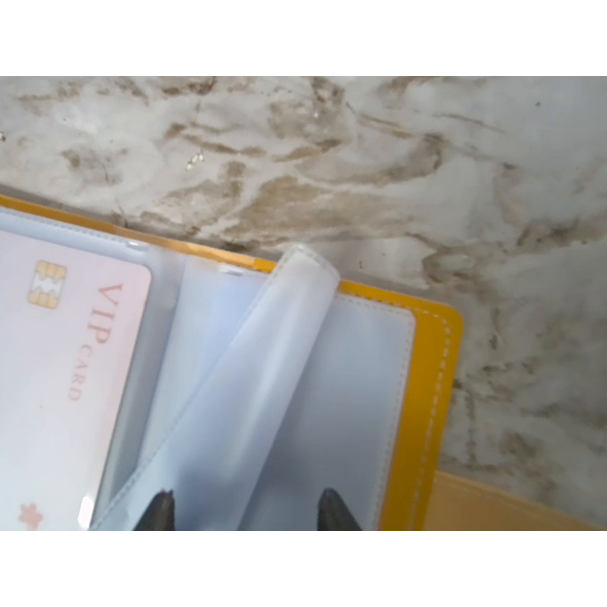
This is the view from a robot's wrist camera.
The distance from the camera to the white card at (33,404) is 10 cm.
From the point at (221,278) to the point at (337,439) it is 5 cm.
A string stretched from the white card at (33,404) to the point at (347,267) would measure 9 cm.
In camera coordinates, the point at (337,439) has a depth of 10 cm.
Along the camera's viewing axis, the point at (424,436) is 11 cm out.
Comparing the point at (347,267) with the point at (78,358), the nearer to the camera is the point at (78,358).
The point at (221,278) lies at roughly 10 cm from the camera.
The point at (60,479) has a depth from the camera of 9 cm.
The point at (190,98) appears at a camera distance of 12 cm.
